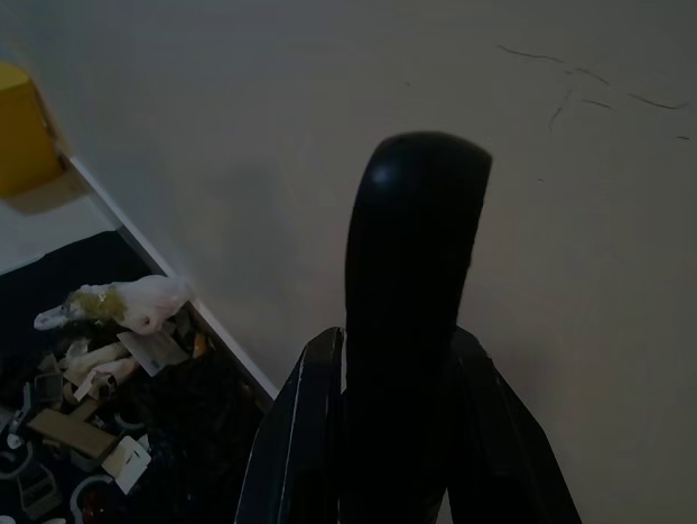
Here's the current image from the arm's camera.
point (x=17, y=94) to point (x=154, y=396) depth separation: 33.3 centimetres.
point (x=596, y=328) / point (x=672, y=169) distance: 9.4 centimetres.
closest between point (x=596, y=328) and point (x=672, y=169): Point (x=672, y=169).
est. distance point (x=275, y=203) to point (x=646, y=165): 32.8 centimetres.
point (x=148, y=342) range from camera: 78.8 centimetres.
point (x=275, y=203) depth (from camera): 45.1 centimetres.
depth reading for point (x=646, y=165): 19.2 centimetres.
